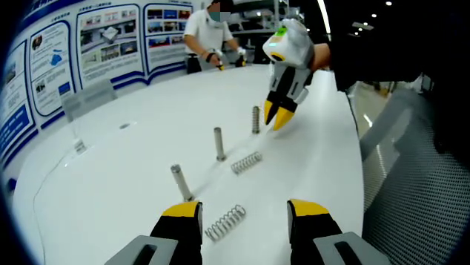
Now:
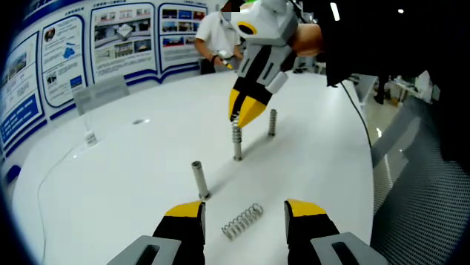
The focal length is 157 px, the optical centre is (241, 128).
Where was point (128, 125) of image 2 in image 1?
[116, 130]
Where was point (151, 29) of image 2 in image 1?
[137, 30]
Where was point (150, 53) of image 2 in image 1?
[137, 54]
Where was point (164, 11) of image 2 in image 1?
[149, 12]
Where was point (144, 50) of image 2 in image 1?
[131, 52]
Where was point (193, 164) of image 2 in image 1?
[172, 168]
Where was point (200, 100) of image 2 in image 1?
[186, 100]
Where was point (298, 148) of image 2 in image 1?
[283, 145]
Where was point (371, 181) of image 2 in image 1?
[360, 176]
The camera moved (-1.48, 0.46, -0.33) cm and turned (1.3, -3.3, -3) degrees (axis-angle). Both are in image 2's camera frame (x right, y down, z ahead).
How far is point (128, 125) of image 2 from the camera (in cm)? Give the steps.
In image 1: (116, 130)
Lens distortion: too large to triangulate
Depth by eye ≈ 39.5 cm
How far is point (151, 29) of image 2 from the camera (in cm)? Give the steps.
In image 1: (137, 30)
Lens distortion: too large to triangulate
Depth by eye ≈ 156.4 cm
